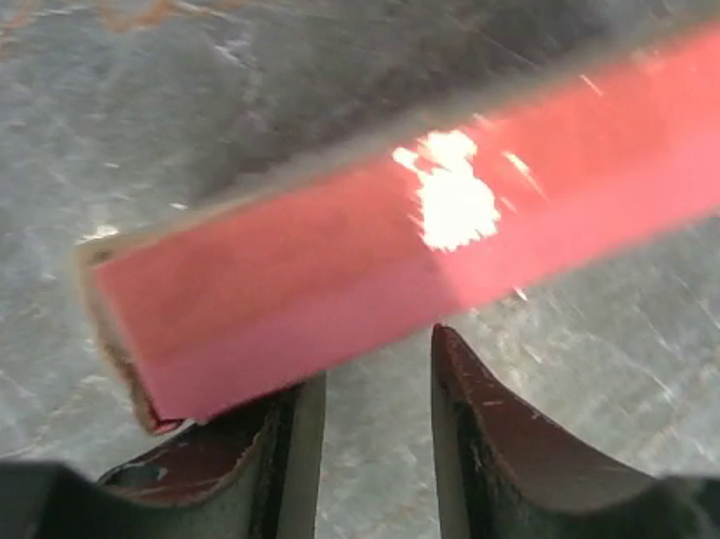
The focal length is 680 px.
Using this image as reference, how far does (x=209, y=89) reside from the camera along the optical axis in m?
0.161

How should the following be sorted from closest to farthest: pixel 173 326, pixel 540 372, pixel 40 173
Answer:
pixel 173 326
pixel 40 173
pixel 540 372

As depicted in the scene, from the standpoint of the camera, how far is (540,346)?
0.603 ft

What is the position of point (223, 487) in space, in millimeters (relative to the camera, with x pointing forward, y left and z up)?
(69, 14, -22)

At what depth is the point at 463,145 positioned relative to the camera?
0.300 feet

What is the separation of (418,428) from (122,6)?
12.7 cm

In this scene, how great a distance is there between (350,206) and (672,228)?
0.128m

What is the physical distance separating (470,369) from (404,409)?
67 mm

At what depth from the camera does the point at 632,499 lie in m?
0.038

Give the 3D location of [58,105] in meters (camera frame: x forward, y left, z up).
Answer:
(0.157, 0.069, 0.037)

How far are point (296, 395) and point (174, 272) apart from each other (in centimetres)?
3.1

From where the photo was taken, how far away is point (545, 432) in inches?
3.57

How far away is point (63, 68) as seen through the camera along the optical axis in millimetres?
156

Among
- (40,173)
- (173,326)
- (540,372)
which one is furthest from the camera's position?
(540,372)

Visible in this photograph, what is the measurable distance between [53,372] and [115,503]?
0.456 feet

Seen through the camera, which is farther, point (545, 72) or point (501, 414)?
point (545, 72)

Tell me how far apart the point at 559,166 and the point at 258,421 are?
0.178 ft

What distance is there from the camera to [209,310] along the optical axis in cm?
8.9

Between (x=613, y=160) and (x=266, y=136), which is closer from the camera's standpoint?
(x=613, y=160)

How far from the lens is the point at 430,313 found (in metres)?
0.095

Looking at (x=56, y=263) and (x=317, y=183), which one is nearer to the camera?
(x=317, y=183)

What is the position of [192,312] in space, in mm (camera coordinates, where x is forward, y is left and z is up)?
(88, 21, -5)

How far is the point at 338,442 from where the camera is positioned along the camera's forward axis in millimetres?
180
